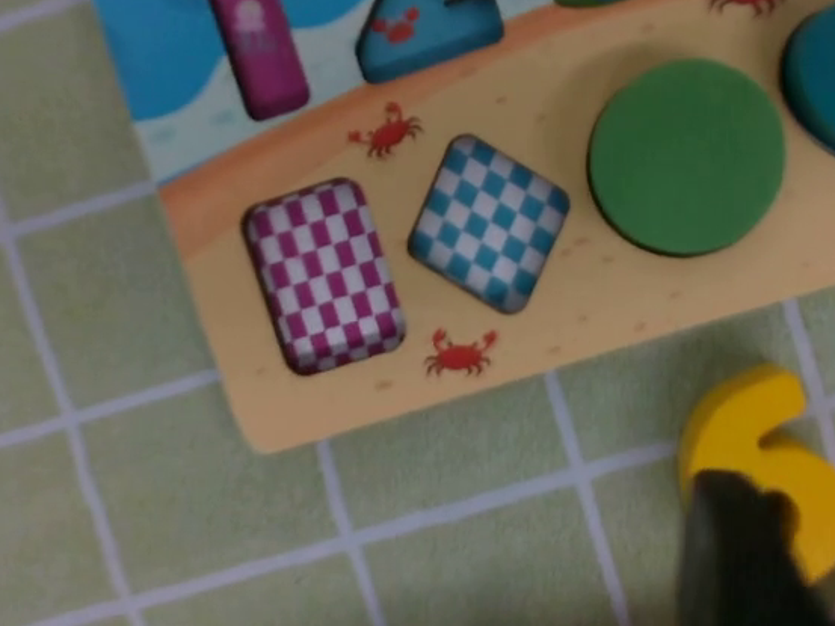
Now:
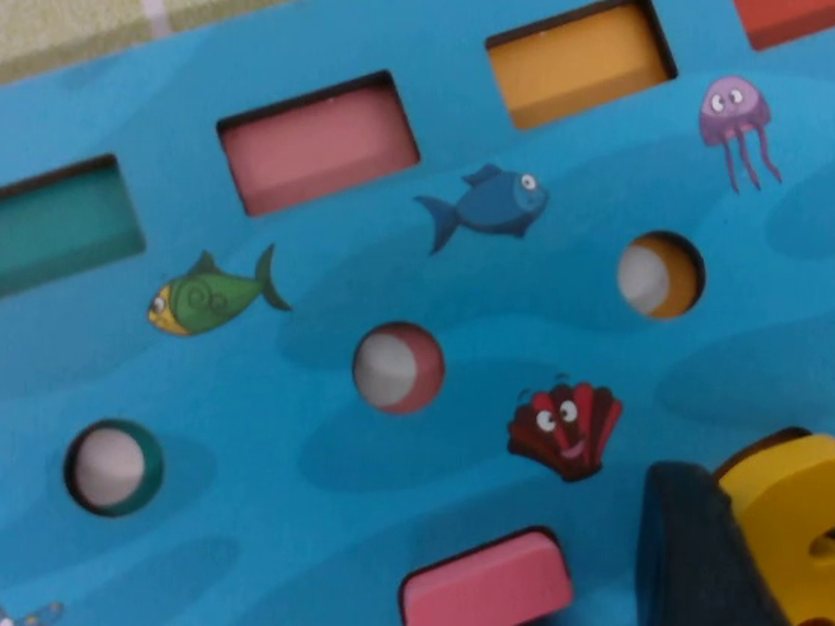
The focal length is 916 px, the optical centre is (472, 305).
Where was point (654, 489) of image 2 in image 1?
on the gripper
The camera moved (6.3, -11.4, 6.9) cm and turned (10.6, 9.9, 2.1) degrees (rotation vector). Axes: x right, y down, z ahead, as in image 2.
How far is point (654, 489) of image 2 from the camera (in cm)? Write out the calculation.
Same point in image 1: it moves with the camera, so can't triangulate
Depth ≈ 10.9 cm
